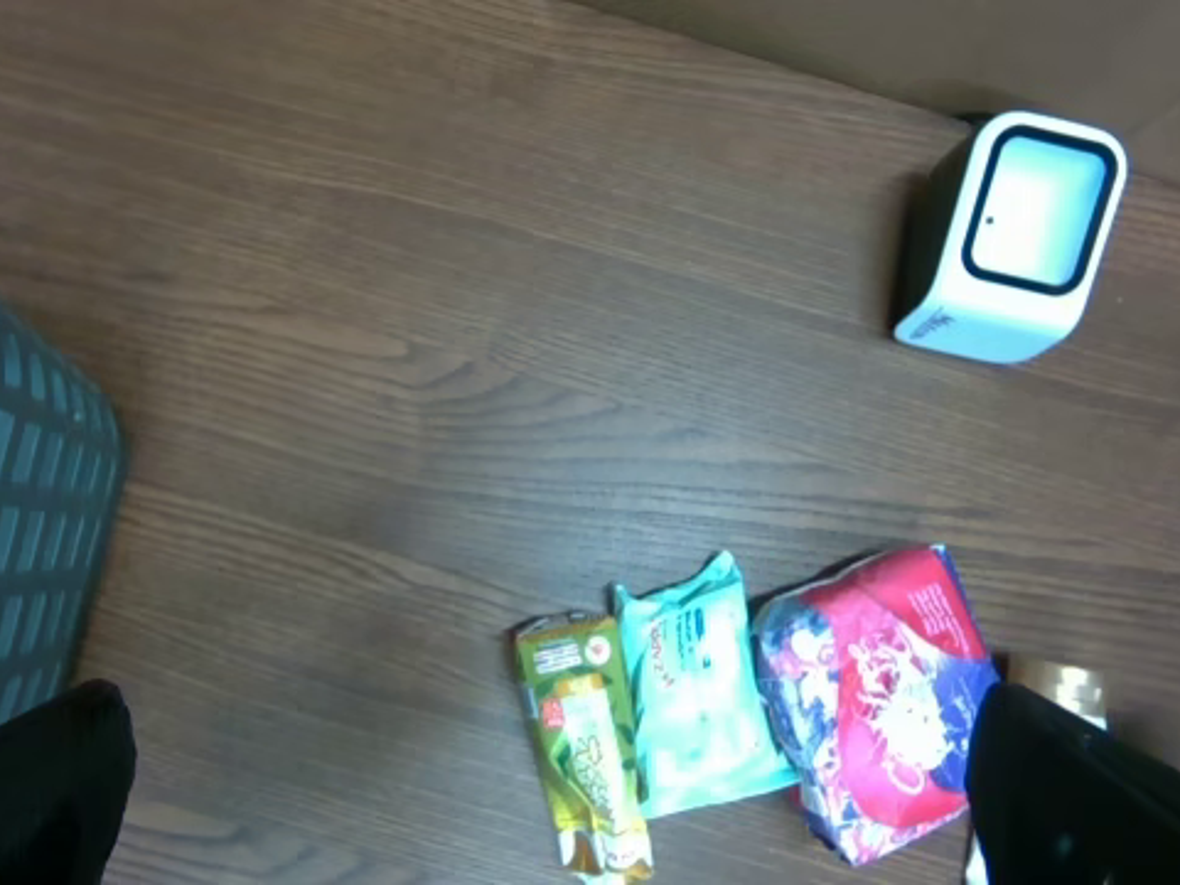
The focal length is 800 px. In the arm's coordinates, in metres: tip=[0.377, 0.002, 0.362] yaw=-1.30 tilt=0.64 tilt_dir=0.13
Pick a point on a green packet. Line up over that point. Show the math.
Green packet: at (569, 642)
Spot straight below the gripper: (465, 615)
Offset right in the image ≈ 0.054 m
Offset up in the image ≈ -0.013 m
Image right, in the arm's axes = (cos(yaw), sin(yaw)) = (cos(-1.30), sin(-1.30)) = (0.267, -0.964)
Image up, in the arm's axes = (-sin(yaw), cos(yaw)) = (0.964, 0.267)
Move = offset right × image right + offset up × image up = 0.054 × (0.267, -0.964) + (-0.013) × (0.964, 0.267) = (0.002, -0.056) m
Goal = tip + move = (0.377, 0.002) + (0.002, -0.056) = (0.379, -0.054) m
Distance to move = √(0.002² + (-0.056)²) = 0.056 m
Lined up before moving (within 0.02 m)? 0.056 ≥ 0.02, so no
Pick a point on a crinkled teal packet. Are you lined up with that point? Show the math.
Crinkled teal packet: at (711, 760)
Spot straight below the gripper: (465, 615)
Offset right in the image ≈ 0.135 m
Offset up in the image ≈ -0.076 m
Image right, in the arm's axes = (cos(yaw), sin(yaw)) = (cos(-1.30), sin(-1.30)) = (0.267, -0.964)
Image up, in the arm's axes = (-sin(yaw), cos(yaw)) = (0.964, 0.267)
Move = offset right × image right + offset up × image up = 0.135 × (0.267, -0.964) + (-0.076) × (0.964, 0.267) = (-0.037, -0.150) m
Goal = tip + move = (0.377, 0.002) + (-0.037, -0.150) = (0.340, -0.148) m
Distance to move = √((-0.037)² + (-0.150)²) = 0.154 m
Lined up (within 0.02 m)? 0.154 ≥ 0.02, so no
